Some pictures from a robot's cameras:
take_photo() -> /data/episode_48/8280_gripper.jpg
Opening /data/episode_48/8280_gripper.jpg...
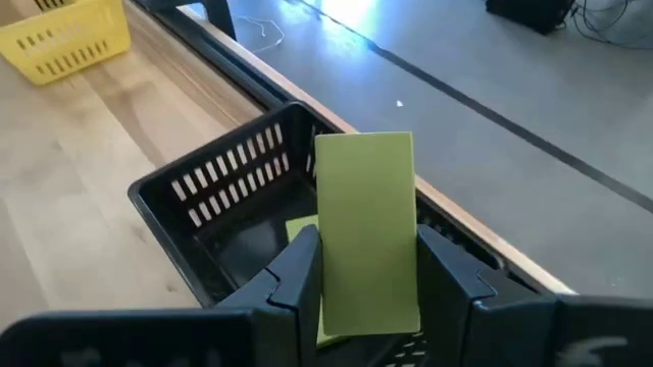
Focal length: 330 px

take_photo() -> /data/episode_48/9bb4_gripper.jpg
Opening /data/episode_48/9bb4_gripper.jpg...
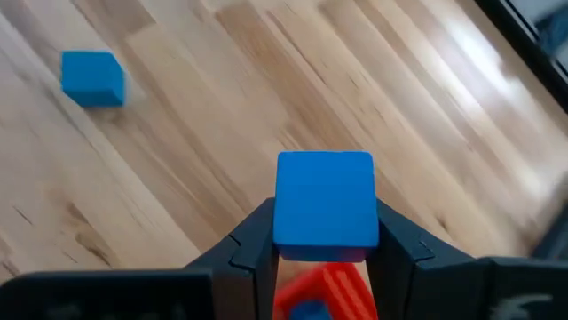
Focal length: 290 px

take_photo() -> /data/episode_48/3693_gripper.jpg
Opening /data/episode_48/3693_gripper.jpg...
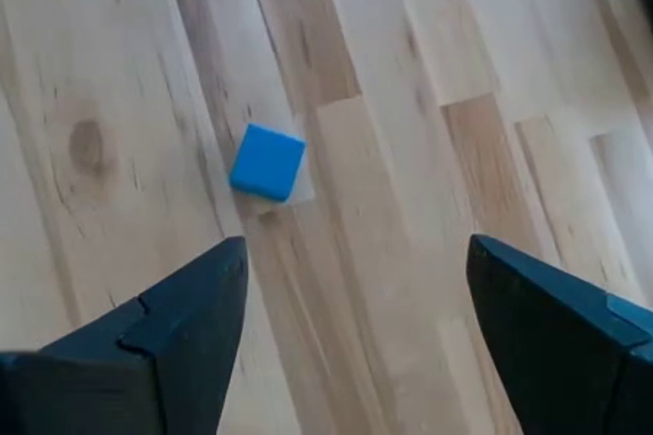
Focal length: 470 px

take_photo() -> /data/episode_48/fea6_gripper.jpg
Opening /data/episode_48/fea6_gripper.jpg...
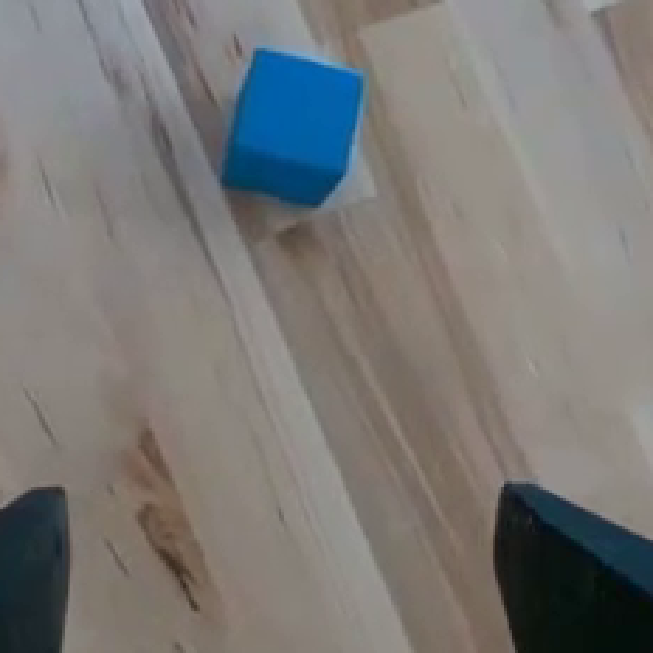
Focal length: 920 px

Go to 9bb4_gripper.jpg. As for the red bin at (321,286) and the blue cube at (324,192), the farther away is the red bin.
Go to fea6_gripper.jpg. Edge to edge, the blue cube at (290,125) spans 1.2 inches.
